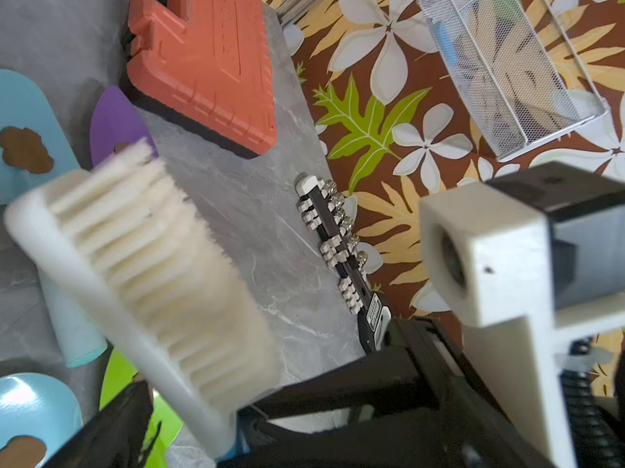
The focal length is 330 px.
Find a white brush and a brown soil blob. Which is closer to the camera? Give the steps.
White brush: at (108, 228), depth ≈ 7.5 cm
Brown soil blob: at (20, 140), depth ≈ 24.1 cm
Depths: 7.5 < 24.1
Closer to the camera: white brush
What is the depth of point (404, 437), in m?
0.110
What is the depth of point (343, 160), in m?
0.728
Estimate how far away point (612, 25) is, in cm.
47.1
